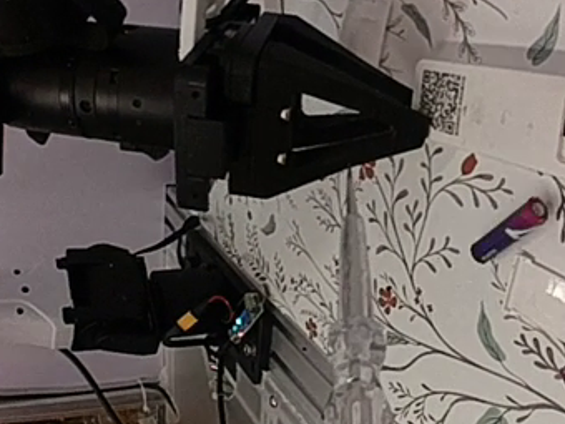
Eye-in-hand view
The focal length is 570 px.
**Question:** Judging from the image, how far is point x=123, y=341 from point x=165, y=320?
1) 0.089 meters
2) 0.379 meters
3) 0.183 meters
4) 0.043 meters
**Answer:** 4

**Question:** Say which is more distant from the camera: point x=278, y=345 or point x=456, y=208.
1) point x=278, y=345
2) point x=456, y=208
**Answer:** 1

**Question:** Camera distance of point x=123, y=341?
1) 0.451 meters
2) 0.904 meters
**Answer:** 1

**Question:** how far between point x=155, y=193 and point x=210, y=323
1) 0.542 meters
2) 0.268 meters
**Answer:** 2

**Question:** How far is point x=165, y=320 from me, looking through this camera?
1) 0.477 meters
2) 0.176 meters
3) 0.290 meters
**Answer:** 1

